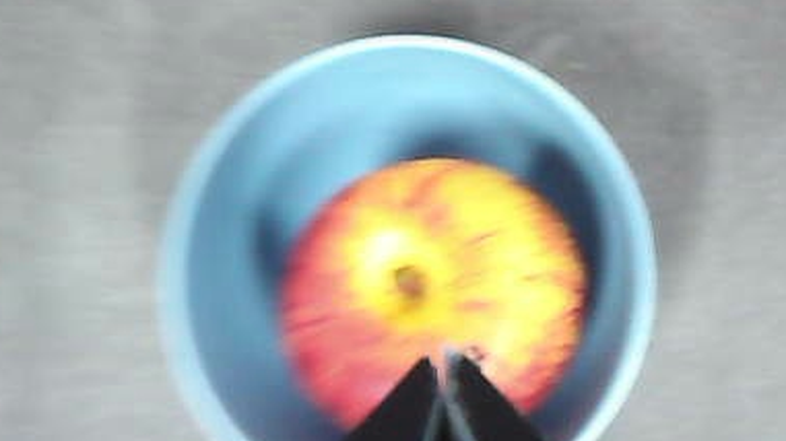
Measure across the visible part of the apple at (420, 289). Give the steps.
Actual size ≈ 7.6 cm
Edge pixels: (282, 301), (584, 276)
Size in the image = √((584 - 282)² + (301 - 276)²) = 303 px
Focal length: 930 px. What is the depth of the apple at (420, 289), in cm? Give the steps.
Distance from the camera = focal length · actual size / size in the image = 930 · 7.6 / 303 = 23.3 cm
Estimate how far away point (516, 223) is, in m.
0.222
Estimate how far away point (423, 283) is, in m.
0.220
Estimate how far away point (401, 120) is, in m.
0.277
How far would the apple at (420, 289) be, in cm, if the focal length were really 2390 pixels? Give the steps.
Distance from the camera = focal length · actual size / size in the image = 2390 · 7.6 / 303 = 59.9 cm
